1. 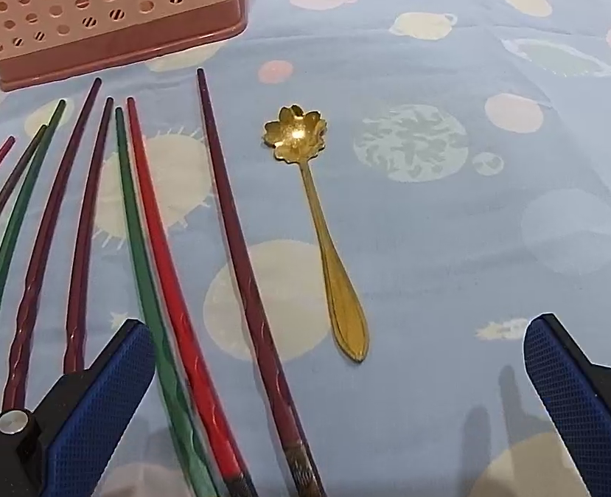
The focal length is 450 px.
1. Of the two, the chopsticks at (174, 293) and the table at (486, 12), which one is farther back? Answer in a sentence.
Between the chopsticks at (174, 293) and the table at (486, 12), the more distant from the lens is the table.
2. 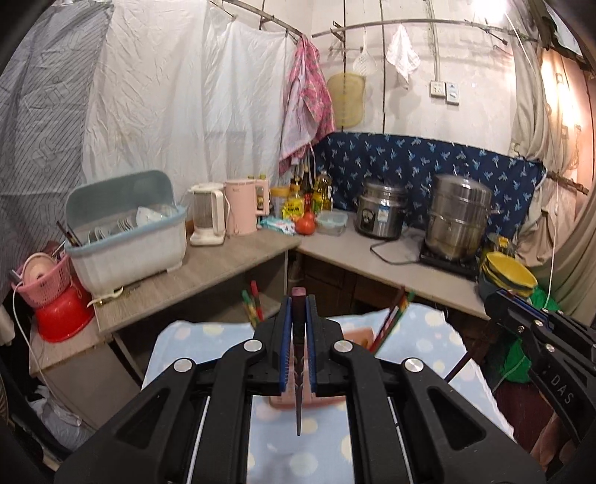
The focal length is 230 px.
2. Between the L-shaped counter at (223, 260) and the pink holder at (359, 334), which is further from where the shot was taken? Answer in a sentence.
Of the pink holder at (359, 334) and the L-shaped counter at (223, 260), the one with the larger depth is the L-shaped counter.
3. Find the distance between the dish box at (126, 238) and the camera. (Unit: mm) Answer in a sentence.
Relative to the camera, the dish box at (126, 238) sits at a depth of 487 millimetres.
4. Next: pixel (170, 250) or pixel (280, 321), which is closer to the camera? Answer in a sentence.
Depth-wise, of pixel (170, 250) and pixel (280, 321), the nearer is pixel (280, 321).
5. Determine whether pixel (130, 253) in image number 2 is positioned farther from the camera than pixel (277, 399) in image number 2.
yes
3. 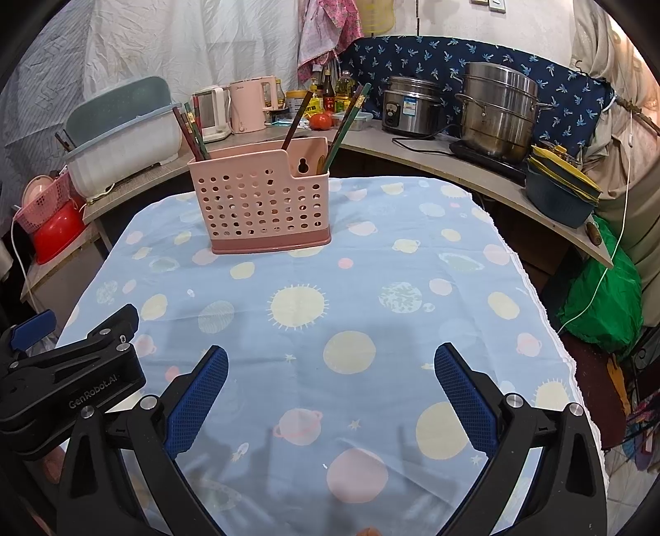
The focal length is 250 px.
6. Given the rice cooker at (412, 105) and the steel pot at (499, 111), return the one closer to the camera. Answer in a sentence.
Depth-wise, of the rice cooker at (412, 105) and the steel pot at (499, 111), the nearer is the steel pot.
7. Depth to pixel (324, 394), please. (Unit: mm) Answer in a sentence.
The photo places pixel (324, 394) at a depth of 215 millimetres.
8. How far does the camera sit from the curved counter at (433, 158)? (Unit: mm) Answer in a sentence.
Looking through the camera, the curved counter at (433, 158) is about 687 millimetres away.
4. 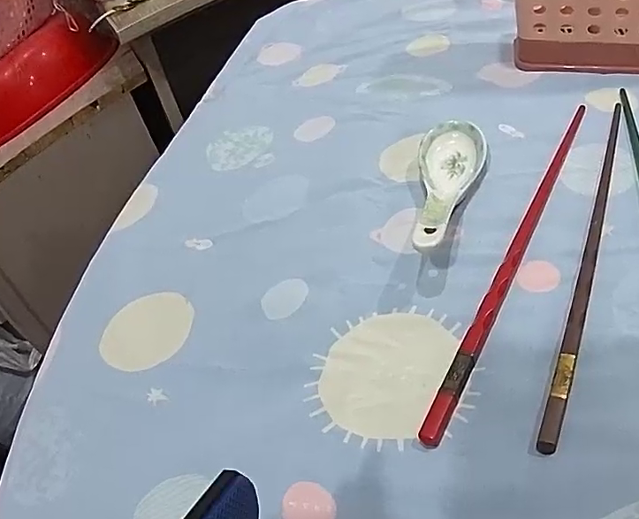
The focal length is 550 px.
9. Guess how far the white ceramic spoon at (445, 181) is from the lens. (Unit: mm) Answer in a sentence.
Looking through the camera, the white ceramic spoon at (445, 181) is about 287 millimetres away.
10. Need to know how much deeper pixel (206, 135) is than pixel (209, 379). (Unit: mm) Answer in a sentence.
Taking pixel (209, 379) as the reference, pixel (206, 135) is farther away by 175 millimetres.
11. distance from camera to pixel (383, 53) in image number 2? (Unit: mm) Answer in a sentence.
Seen from the camera, pixel (383, 53) in image number 2 lies at a depth of 1015 millimetres.
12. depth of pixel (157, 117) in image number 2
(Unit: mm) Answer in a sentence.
Pixel (157, 117) in image number 2 has a depth from the camera of 653 millimetres.
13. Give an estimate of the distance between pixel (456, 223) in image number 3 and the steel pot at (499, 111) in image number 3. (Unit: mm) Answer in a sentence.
distance from pixel (456, 223) in image number 3 to the steel pot at (499, 111) in image number 3 is roughly 515 millimetres
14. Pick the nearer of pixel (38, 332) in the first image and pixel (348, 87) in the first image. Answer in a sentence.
Of pixel (38, 332) in the first image and pixel (348, 87) in the first image, the one in front from the camera's view is pixel (38, 332) in the first image.
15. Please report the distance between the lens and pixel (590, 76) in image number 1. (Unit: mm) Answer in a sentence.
The estimated depth of pixel (590, 76) in image number 1 from the camera is 214 millimetres.
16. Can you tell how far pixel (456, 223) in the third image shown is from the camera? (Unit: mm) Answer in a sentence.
Pixel (456, 223) in the third image shown sits 406 millimetres from the camera.
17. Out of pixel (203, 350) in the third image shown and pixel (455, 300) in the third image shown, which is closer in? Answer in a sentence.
Out of pixel (203, 350) in the third image shown and pixel (455, 300) in the third image shown, closest to the camera is pixel (203, 350) in the third image shown.
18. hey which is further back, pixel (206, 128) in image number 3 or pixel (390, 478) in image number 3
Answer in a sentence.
In terms of distance to the camera, between pixel (206, 128) in image number 3 and pixel (390, 478) in image number 3 the larger belongs to pixel (206, 128) in image number 3.
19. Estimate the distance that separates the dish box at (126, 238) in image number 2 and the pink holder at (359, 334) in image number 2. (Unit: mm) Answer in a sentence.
Measured point to point, the dish box at (126, 238) in image number 2 and the pink holder at (359, 334) in image number 2 are 602 millimetres apart.
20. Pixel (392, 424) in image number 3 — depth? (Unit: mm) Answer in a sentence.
From where the picture was taken, pixel (392, 424) in image number 3 is about 189 millimetres away.
